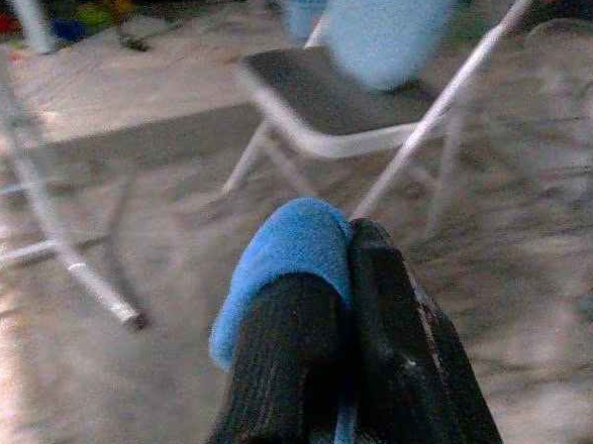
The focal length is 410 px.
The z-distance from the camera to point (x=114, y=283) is 906mm.
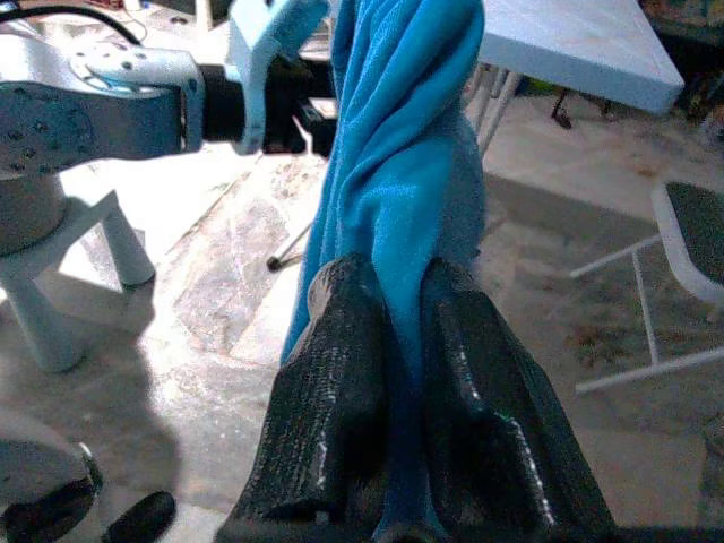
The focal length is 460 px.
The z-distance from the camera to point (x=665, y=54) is 694mm.
